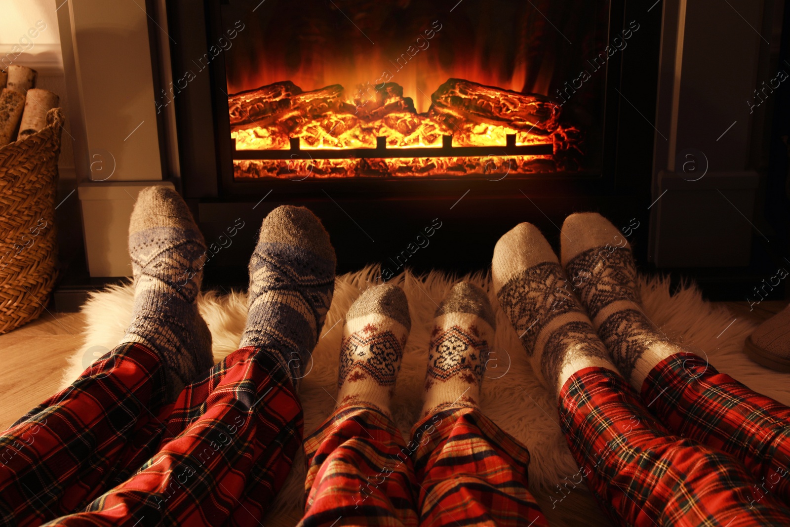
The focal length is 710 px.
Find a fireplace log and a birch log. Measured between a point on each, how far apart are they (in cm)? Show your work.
Fireplace log: pixel (493, 107), depth ≈ 125.4 cm
Birch log: pixel (36, 110), depth ≈ 115.4 cm
Offset in the image plane ≈ 75.8 cm
Depth offset = 125.4 − 115.4 = 10.0 cm
Straight-line distance = √(offset in the image plane² + depth offset²) = √(75.8² + 10.0²) = 76.5 cm
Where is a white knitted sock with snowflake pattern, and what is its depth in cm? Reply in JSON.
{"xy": [458, 350], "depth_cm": 89.5}
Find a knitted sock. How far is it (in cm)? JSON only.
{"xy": [168, 286], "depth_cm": 90.2}
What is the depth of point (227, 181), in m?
1.236
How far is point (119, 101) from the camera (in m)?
1.161
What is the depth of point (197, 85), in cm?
117.4
